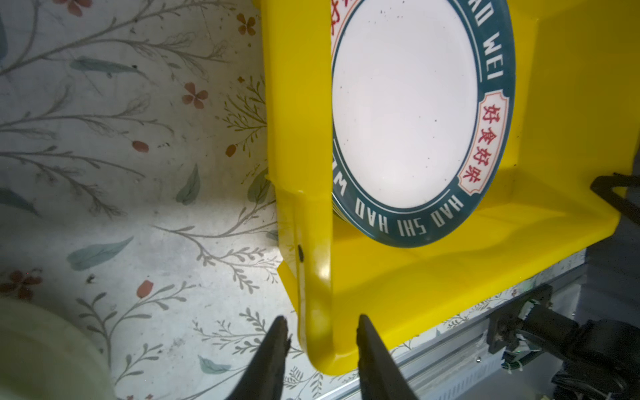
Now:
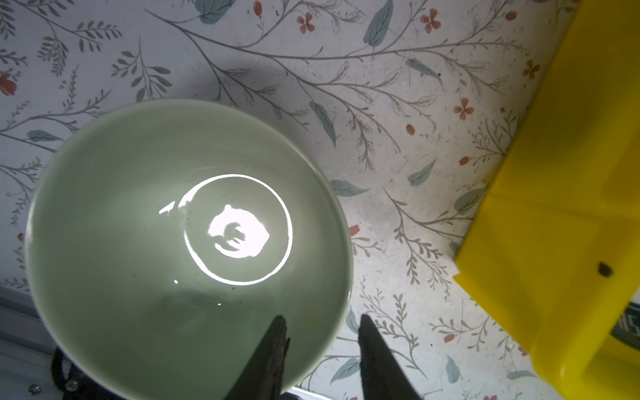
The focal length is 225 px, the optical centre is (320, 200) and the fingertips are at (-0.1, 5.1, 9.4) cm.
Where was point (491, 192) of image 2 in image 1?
[270, 171]
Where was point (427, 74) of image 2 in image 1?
[116, 71]
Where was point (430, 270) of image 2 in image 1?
[263, 269]
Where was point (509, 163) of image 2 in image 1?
[271, 136]
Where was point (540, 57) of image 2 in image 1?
[249, 8]
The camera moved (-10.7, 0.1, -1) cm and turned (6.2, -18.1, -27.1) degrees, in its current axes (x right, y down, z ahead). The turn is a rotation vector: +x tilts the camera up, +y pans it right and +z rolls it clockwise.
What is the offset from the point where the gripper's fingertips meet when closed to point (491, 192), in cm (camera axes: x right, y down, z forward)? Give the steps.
In image 1: (270, 171)
Lens distortion: small
Corrected for the turn = (270, 171) rotated by (-6.2, 18.1, 27.1) degrees = (352, 192)
Parallax in x = 352 - 491 = -139 px
Pixels from centre = 352 - 320 = 32 px
Depth = (focal length * move right - pixels from centre * move ahead) / parallax = (225 * (-10.7) - 32 * (-1)) / (-139) = (-2407.5 - (-32)) / (-139) = -2375.5 / (-139) = 17.1 cm
Right of the camera = (x - centre x) * depth / focal length = (491 - 320) * 17.1 / 225 = 13.0 cm
Down from the camera = (y - centre y) * depth / focal length = (192 - 200) * 17.1 / 225 = -0.6 cm
From the fingertips = (right, down, depth) - fingertips = (13.0, -0.6, 17.1) - (-0.1, 5.1, 9.4) = (13.1, -5.7, 7.7) cm
Between the fingers? no
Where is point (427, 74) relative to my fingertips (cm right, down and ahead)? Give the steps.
In image 1: (116, 71)
Lens distortion: small
Corrected for the turn = (116, 71) rotated by (-6.2, 18.1, 27.1) degrees = (280, 70)
Parallax in x = 280 - 427 = -147 px
Pixels from centre = 280 - 320 = -40 px
Depth = (focal length * move right - pixels from centre * move ahead) / parallax = (225 * (-10.7) - (-40) * (-1)) / (-147) = (-2407.5 - 40) / (-147) = -2447.5 / (-147) = 16.6 cm
Right of the camera: about 7.9 cm
Down from the camera: about -8.6 cm
From the fingertips = (right, down, depth) - fingertips = (7.9, -8.6, 16.6) - (-0.1, 5.1, 9.4) = (8.0, -13.7, 7.2) cm
Between the fingers? no
